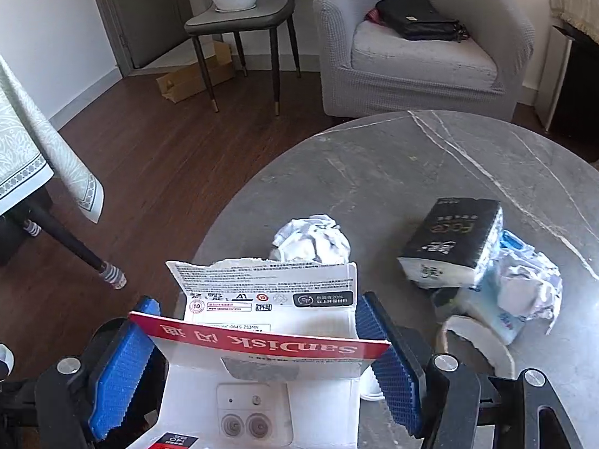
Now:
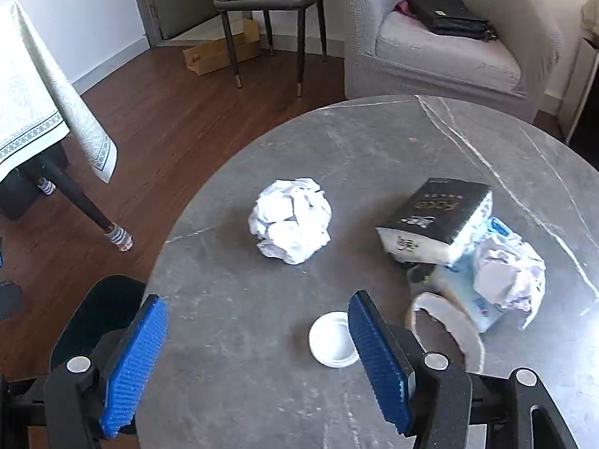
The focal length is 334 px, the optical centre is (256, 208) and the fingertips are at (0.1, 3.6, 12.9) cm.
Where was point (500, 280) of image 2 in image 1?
[523, 295]
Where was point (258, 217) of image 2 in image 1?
[280, 261]
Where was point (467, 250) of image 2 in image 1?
[487, 268]
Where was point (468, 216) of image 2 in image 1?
[485, 236]
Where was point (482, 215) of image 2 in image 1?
[496, 232]
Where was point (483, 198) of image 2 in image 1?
[495, 215]
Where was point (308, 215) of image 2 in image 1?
[331, 253]
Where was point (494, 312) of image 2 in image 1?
[518, 323]
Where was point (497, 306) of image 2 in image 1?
[521, 318]
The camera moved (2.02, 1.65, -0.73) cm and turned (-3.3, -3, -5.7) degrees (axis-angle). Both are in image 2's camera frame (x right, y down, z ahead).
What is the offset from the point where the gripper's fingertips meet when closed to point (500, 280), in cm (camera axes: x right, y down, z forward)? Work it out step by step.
Match in image 1: (523, 295)
Lens distortion: too large to triangulate
Depth ~ 13.5 cm
Right of the camera ~ 12.6 cm
Down from the camera ~ 3.7 cm
From the fingertips = (right, down, depth) - fingertips = (12.6, 3.7, 13.5) - (0.1, 3.6, 12.9) = (12.5, 0.1, 0.6) cm
If I closed now, would that point be between the fingertips? no
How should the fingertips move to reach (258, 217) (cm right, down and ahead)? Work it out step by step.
Match in image 1: (280, 261)
Lens distortion: small
Corrected for the turn = (280, 261) rotated by (3.3, 3, 5.7) degrees = (293, 245)
Shift in x = 293 - 258 = 35 px
Pixels from centre = 293 - 256 = 37 px
Depth = (focal length * move right - pixels from centre * move ahead) / shift = (334 * 2.02 - 37 * (-0.73)) / 35 = (674.68 - (-27.01)) / 35 = 701.69 / 35 = 20.0 cm
Right of the camera = (x - centre x) * depth / focal length = (258 - 256) * 20.0 / 334 = 0.1 cm
Down from the camera = (y - centre y) * depth / focal length = (217 - 208) * 20.0 / 334 = 0.5 cm
From the fingertips = (right, down, depth) - fingertips = (0.1, 0.5, 20.0) - (0.1, 3.6, 12.9) = (0.0, -3.1, 7.1) cm
If I closed now, would that point be between the fingertips? no
